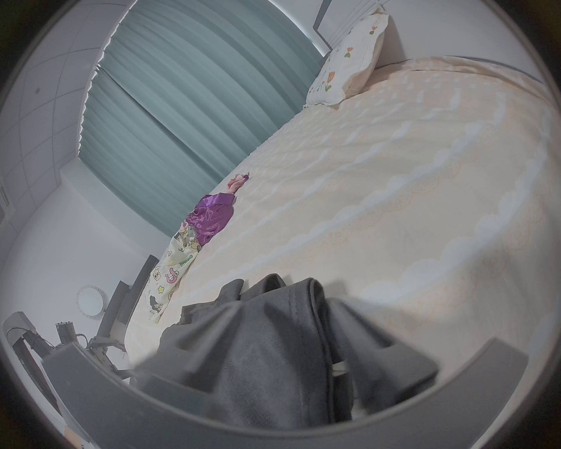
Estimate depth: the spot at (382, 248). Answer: 9.5 centimeters
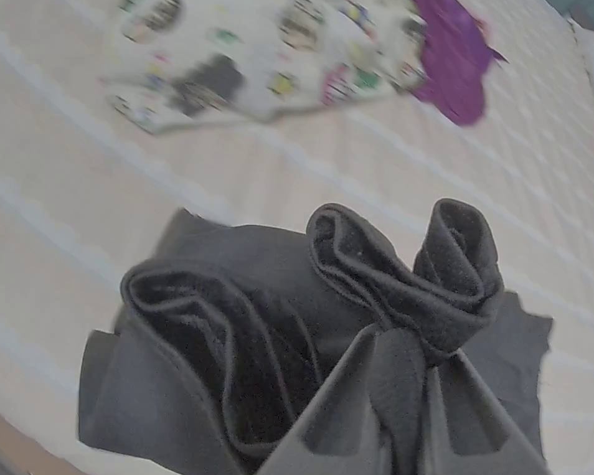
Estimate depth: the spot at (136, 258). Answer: 23.3 centimeters
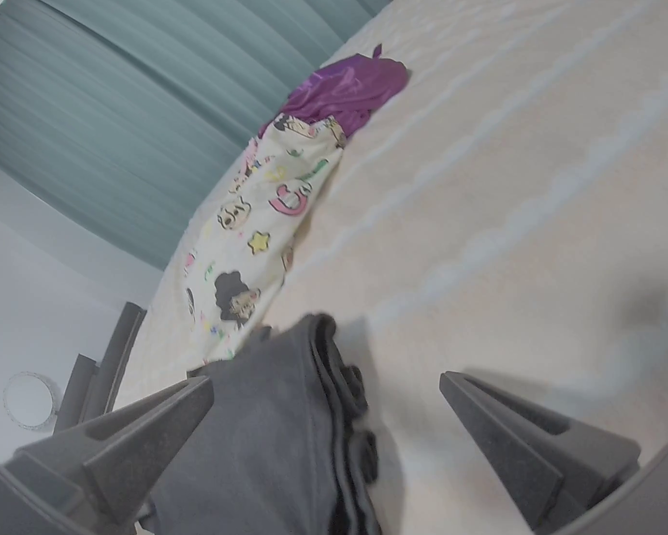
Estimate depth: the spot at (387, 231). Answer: 17.2 centimeters
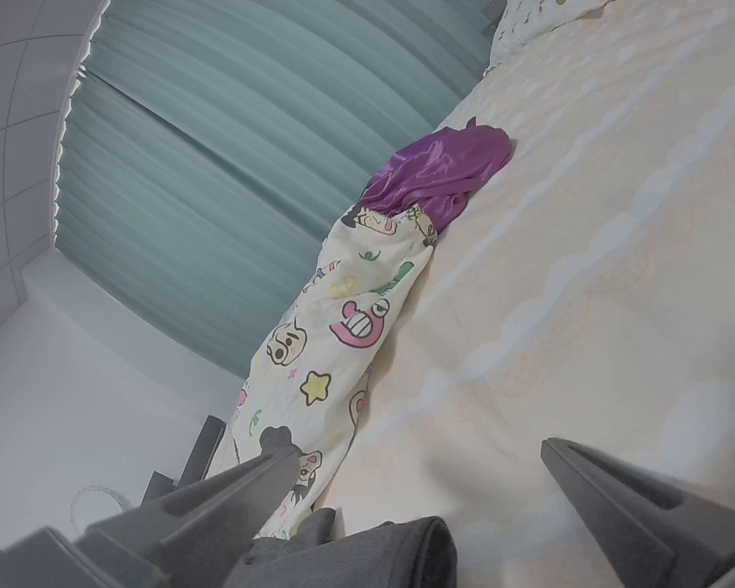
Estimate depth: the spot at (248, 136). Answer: 136.9 centimeters
